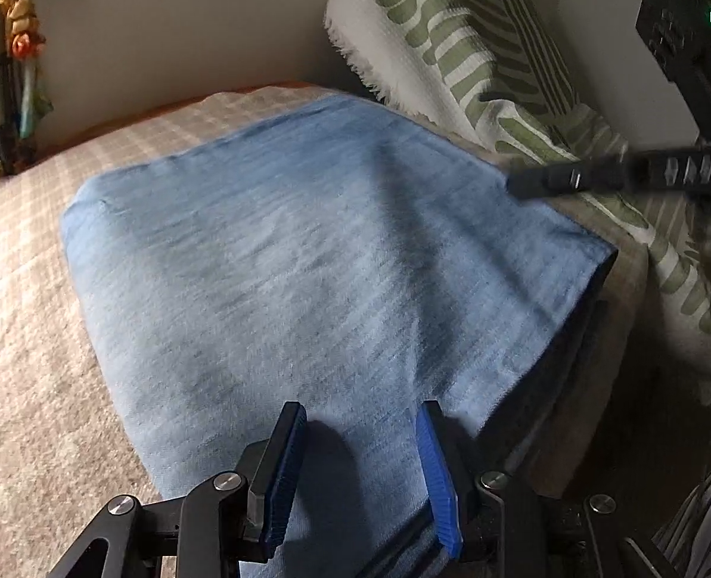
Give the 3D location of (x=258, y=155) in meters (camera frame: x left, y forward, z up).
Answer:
(0.061, 0.215, 0.084)

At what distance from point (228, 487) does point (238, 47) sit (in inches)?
23.46

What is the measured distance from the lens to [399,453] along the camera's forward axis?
10.6 centimetres

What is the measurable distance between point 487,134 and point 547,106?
27.2 centimetres

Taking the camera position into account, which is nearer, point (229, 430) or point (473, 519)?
point (473, 519)

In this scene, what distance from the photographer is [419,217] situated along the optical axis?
178 millimetres

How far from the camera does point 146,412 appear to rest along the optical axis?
11.0 centimetres

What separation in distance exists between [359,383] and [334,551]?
0.06 metres

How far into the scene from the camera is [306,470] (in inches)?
3.97

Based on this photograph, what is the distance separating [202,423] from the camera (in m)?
0.11

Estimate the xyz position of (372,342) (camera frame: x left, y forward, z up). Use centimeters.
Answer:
(-0.6, 13.2, -1.9)

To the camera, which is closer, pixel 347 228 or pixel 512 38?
pixel 347 228

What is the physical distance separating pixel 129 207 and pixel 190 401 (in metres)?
0.13

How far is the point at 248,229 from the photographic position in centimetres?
17.1

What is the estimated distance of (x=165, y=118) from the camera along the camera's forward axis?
0.38 meters

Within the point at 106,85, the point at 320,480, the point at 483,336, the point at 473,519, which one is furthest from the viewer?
the point at 106,85

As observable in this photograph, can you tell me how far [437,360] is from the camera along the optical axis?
127 millimetres
